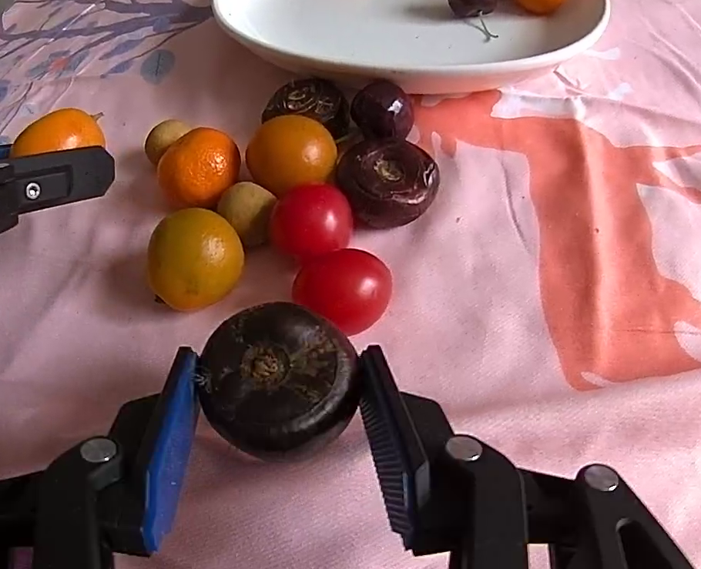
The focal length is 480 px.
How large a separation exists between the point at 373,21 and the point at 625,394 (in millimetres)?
249

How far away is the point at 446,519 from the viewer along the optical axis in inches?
2.92

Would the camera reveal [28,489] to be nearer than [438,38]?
Yes

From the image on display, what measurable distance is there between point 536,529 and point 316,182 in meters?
0.146

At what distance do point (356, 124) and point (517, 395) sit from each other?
0.131m

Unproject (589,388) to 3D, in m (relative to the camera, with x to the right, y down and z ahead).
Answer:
(0.082, 0.036, 0.145)

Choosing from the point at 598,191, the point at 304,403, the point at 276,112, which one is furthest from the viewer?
the point at 276,112

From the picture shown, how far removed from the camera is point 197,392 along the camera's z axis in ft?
0.365

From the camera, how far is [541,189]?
0.191 m

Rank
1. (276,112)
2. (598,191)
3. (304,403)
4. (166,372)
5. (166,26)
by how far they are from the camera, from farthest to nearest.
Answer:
(166,26), (276,112), (598,191), (166,372), (304,403)

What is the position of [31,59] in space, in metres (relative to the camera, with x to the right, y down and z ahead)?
(-0.283, -0.201, 0.320)

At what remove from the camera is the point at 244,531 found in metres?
0.118

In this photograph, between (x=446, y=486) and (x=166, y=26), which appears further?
(x=166, y=26)

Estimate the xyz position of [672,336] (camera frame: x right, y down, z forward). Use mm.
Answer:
(123, 22, 149)

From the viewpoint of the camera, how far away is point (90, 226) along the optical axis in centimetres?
20.2

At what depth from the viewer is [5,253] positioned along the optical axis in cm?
19.8

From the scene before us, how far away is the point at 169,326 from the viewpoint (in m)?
0.171

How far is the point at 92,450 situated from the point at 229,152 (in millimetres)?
145

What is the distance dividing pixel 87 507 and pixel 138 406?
1.33 inches

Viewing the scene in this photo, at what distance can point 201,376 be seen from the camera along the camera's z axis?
4.38 inches

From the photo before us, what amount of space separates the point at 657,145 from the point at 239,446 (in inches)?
8.99

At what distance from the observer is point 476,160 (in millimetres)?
202

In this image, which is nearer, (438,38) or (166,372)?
(166,372)
